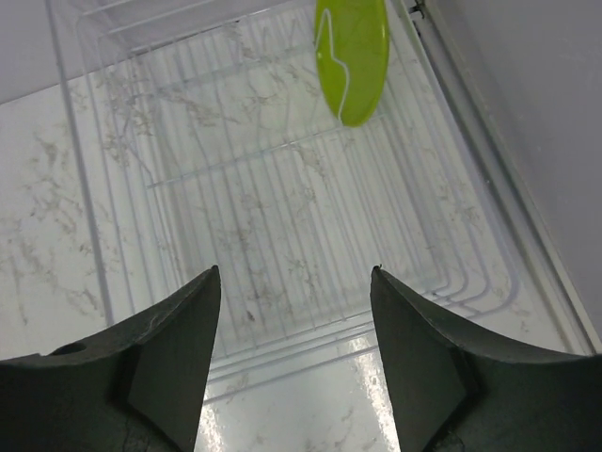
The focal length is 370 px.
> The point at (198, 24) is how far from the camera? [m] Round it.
The point at (198, 24) sits about 0.44 meters away.
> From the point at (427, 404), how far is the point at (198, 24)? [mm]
I get 476 millimeters.
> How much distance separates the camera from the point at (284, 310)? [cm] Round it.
Estimated at 38 centimeters.
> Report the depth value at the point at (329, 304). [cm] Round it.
The camera is 38 centimeters from the point at (329, 304).
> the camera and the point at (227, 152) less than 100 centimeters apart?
Yes.
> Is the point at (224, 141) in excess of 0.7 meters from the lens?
No.
